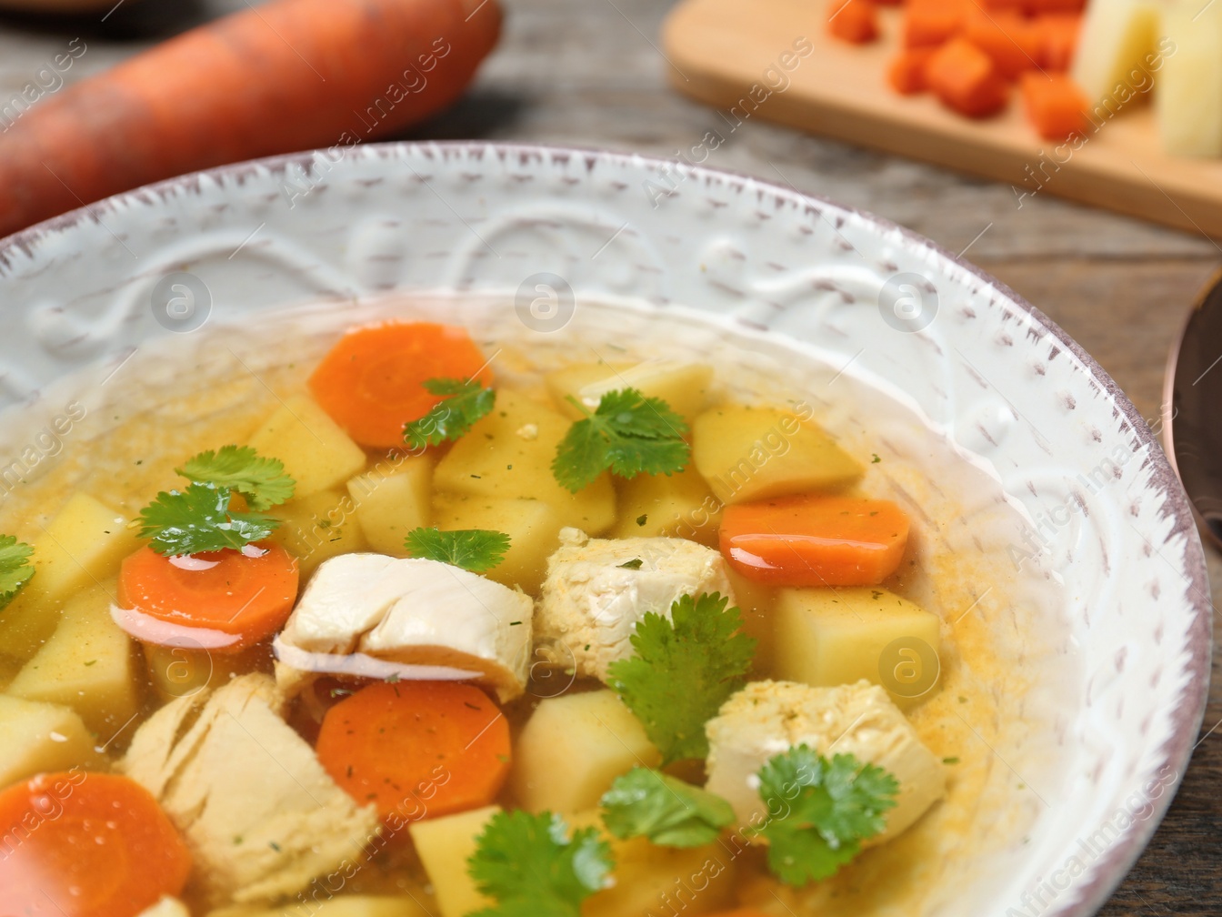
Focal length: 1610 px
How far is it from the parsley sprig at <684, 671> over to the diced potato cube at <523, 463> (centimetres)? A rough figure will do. Somewhere around 5cm.
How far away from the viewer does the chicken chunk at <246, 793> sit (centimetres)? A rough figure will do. 21cm from the camera.
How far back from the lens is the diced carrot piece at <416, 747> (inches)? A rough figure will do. That's 8in.
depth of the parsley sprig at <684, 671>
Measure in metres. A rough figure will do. 0.22m.
